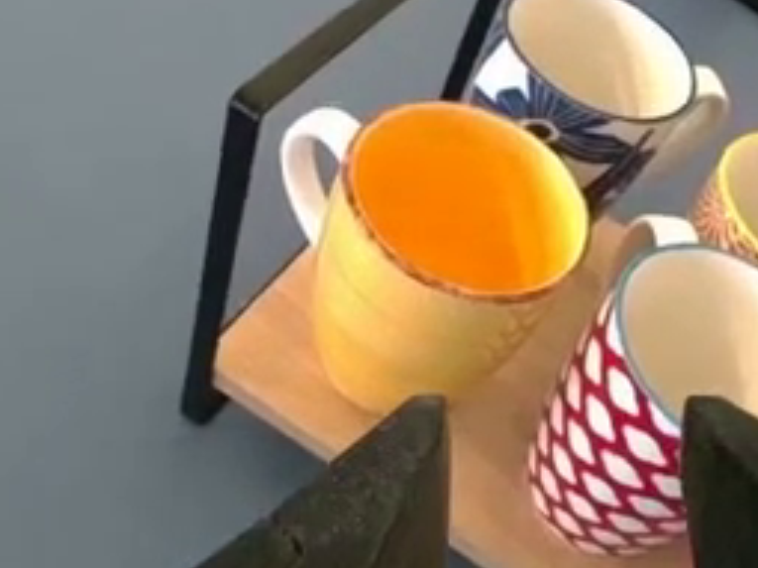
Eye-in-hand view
Input: If this image were displayed mirrored, would the red-patterned pale mug at (700, 328) show up on the left or right half?
Output: left
Input: Which direction, left or right, is a sideways-moving arm going if it passes over the orange mug at (450, 224) before the red-patterned pale mug at (700, 328)?
Output: right
